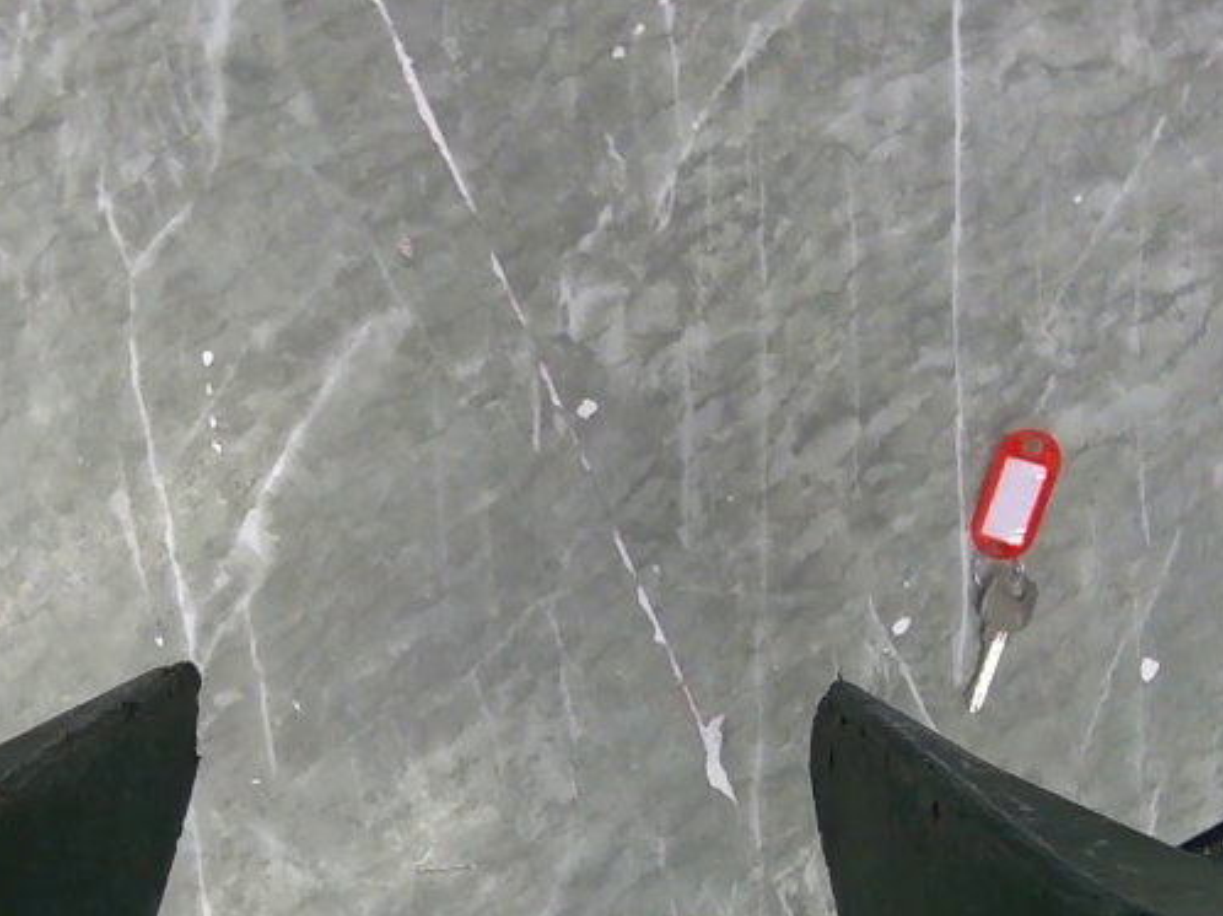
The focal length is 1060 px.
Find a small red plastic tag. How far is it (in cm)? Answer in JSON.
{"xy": [1027, 455], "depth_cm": 38.3}
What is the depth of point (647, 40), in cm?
36.3
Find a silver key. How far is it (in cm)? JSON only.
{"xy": [1005, 600], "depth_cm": 39.9}
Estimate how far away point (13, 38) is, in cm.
33.3
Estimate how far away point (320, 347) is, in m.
0.35
